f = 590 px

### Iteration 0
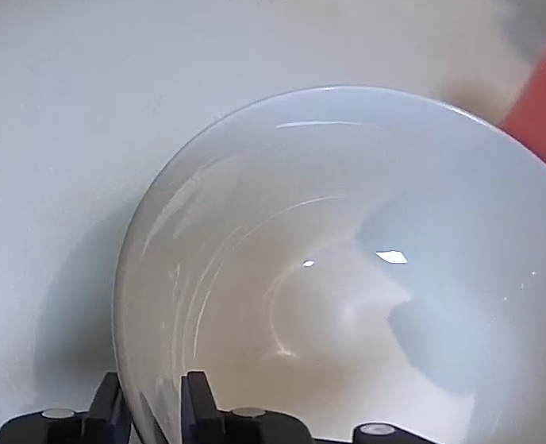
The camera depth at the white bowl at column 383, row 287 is 8.7 inches.
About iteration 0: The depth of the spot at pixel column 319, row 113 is 7.6 inches.

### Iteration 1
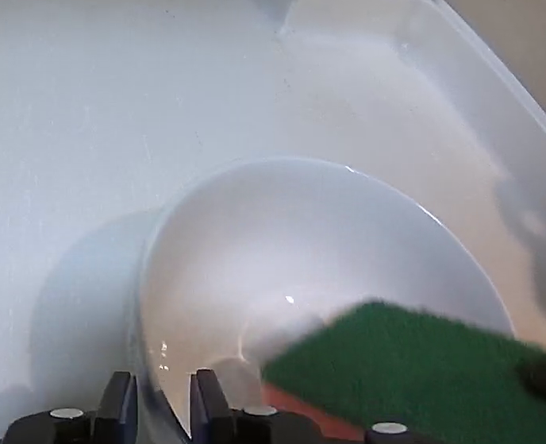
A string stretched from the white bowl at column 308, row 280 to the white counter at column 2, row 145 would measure 7.0 inches.
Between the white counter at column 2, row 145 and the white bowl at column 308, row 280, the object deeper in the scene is the white counter.
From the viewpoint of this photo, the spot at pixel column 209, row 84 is 15.1 inches away.

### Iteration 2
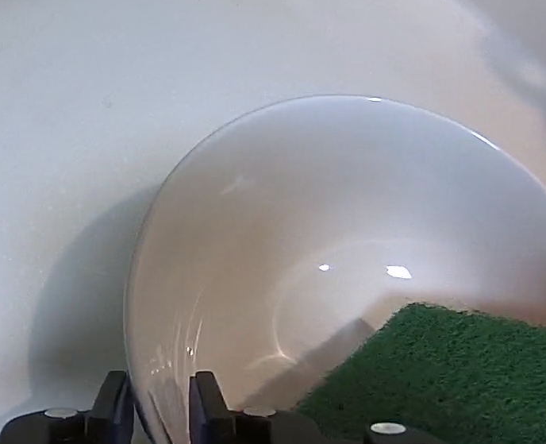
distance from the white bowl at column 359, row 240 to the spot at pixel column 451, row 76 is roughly 7.1 inches
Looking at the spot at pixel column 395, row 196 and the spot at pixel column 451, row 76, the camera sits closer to the spot at pixel column 395, row 196.

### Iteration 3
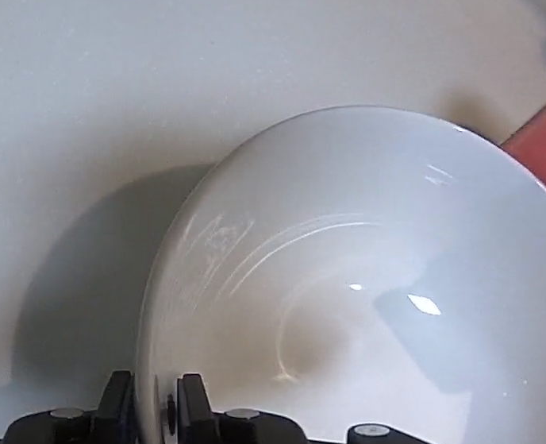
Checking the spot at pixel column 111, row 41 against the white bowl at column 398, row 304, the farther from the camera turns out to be the spot at pixel column 111, row 41.

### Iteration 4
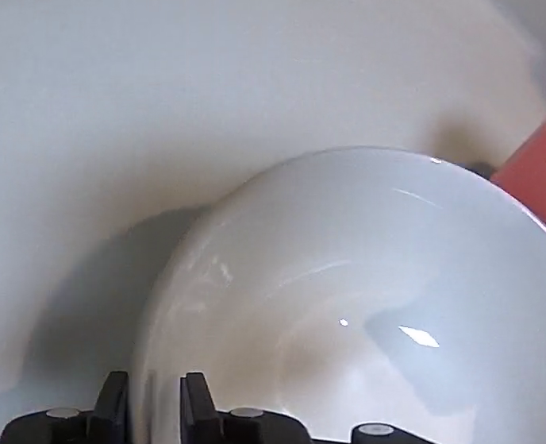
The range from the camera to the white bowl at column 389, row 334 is 8.2 inches.
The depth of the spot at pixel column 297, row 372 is 7.6 inches.

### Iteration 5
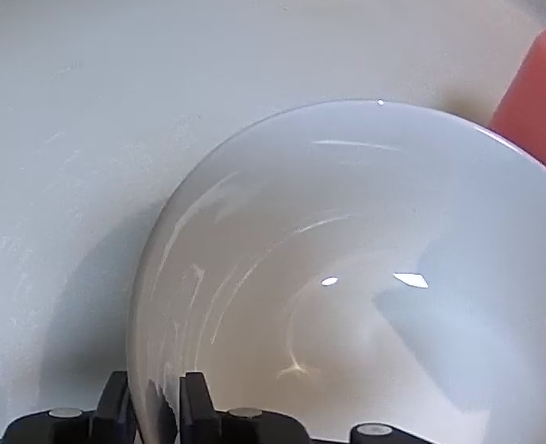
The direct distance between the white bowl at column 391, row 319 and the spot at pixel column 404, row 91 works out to 5.8 inches.
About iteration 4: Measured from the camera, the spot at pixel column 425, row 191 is 7.5 inches away.
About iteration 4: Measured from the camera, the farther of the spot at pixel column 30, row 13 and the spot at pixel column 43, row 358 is the spot at pixel column 30, row 13.
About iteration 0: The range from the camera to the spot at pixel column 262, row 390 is 7.8 inches.
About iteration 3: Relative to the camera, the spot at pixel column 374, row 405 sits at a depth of 7.5 inches.
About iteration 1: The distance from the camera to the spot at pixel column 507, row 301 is 14.6 inches.
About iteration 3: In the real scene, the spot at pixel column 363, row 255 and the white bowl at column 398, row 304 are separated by 0.9 inches, point to point.
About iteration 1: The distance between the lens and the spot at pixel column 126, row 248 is 10.8 inches.
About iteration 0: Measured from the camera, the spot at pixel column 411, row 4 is 14.6 inches away.
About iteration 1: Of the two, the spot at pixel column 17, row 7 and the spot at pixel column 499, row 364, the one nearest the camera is the spot at pixel column 499, row 364.
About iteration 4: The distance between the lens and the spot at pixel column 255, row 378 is 7.2 inches.
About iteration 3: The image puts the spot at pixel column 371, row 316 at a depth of 7.9 inches.
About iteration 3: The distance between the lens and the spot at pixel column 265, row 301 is 7.2 inches.
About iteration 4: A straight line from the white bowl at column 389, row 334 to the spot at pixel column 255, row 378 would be 2.2 inches long.
